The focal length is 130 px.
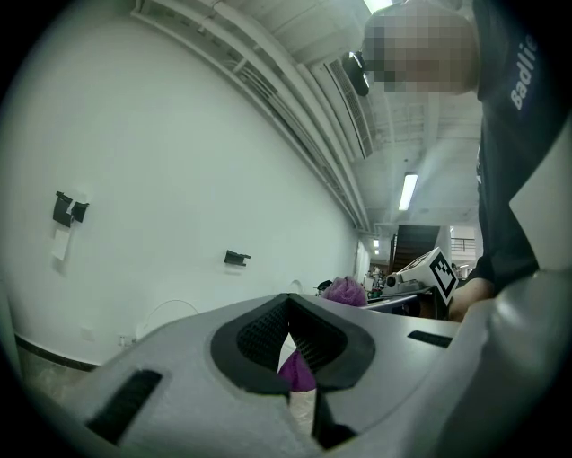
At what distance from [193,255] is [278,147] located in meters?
1.36

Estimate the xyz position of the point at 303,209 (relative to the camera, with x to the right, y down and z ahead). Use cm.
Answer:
(24.0, -25.9, 178.9)

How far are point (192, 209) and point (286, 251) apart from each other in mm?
1043

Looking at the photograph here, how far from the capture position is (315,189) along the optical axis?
6.649ft

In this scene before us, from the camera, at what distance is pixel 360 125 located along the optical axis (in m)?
1.18

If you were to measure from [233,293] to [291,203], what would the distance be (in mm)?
1122

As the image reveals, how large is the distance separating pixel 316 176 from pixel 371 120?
1.11 m

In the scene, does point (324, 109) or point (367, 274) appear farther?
point (367, 274)

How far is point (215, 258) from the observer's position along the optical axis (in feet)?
3.02

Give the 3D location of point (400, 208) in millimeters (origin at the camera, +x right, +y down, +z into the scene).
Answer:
(2298, -404, 2226)

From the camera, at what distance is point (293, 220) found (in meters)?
1.61

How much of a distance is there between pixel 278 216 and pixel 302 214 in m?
0.44

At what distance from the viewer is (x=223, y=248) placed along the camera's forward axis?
0.97 m

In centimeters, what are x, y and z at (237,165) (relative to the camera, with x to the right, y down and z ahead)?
(-40.5, -53.0, 103.8)

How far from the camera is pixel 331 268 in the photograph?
2.61 meters

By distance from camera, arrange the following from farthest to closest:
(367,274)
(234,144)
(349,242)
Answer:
(367,274) > (349,242) > (234,144)

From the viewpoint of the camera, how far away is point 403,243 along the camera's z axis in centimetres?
339.2

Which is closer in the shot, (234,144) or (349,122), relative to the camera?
(234,144)

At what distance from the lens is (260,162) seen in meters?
1.22

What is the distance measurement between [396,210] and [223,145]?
11.770 ft

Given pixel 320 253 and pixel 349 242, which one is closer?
pixel 320 253

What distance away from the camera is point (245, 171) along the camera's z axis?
3.618ft

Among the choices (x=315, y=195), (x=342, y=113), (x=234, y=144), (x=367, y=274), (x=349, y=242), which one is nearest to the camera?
(x=234, y=144)
